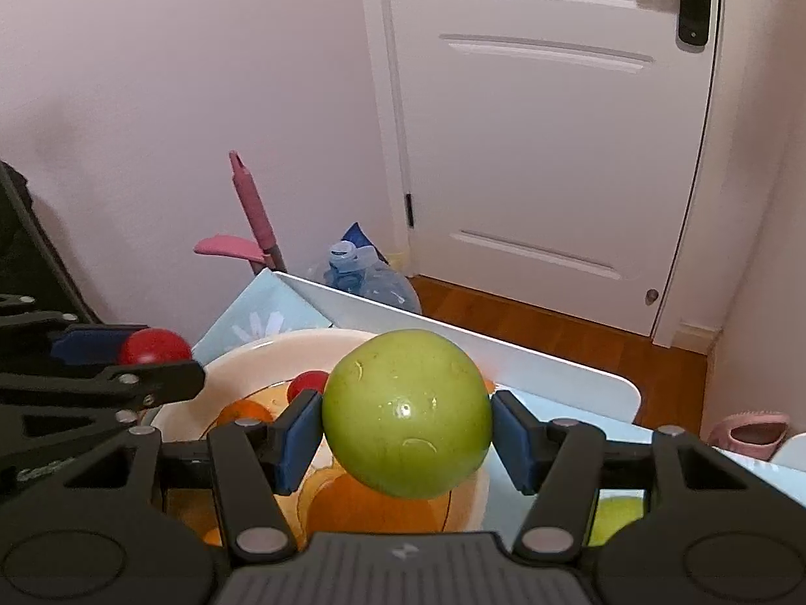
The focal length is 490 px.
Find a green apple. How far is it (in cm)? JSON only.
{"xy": [404, 402], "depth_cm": 11.8}
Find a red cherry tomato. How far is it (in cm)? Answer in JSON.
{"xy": [152, 343], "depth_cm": 18.4}
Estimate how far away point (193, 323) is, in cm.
88.8
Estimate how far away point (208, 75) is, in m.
0.759
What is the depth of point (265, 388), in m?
0.313
